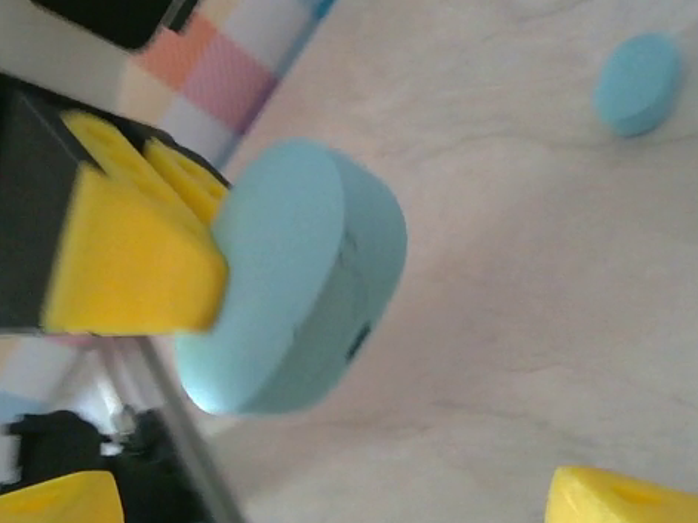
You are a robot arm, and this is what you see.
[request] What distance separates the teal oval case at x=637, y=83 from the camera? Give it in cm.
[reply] Maybe 34.9 cm.
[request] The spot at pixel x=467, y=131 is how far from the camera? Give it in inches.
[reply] 17.9 in or so.
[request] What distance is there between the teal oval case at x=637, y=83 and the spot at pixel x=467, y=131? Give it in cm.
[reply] Estimated: 13.2 cm.
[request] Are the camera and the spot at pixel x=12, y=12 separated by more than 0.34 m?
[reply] No
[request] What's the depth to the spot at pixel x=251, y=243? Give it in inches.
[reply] It's roughly 4.5 in from the lens.
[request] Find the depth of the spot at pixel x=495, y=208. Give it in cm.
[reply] It's 40.8 cm away.
